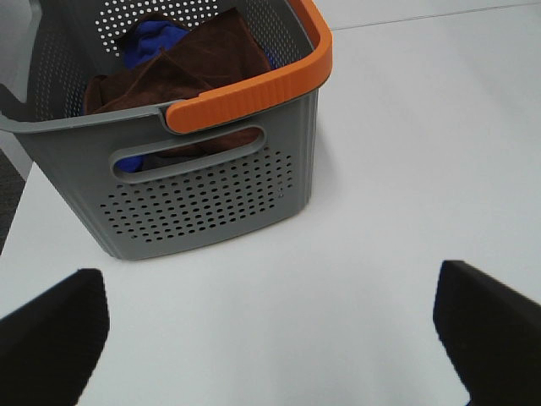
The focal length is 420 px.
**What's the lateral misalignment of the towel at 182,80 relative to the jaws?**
Roughly 99 mm left.

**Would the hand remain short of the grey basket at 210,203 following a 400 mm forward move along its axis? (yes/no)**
No.

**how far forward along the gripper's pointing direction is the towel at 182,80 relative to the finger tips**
Around 417 mm forward.

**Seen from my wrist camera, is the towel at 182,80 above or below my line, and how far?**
Target offset 10 mm up.

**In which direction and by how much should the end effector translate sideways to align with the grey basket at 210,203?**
It comes to 49 mm left.

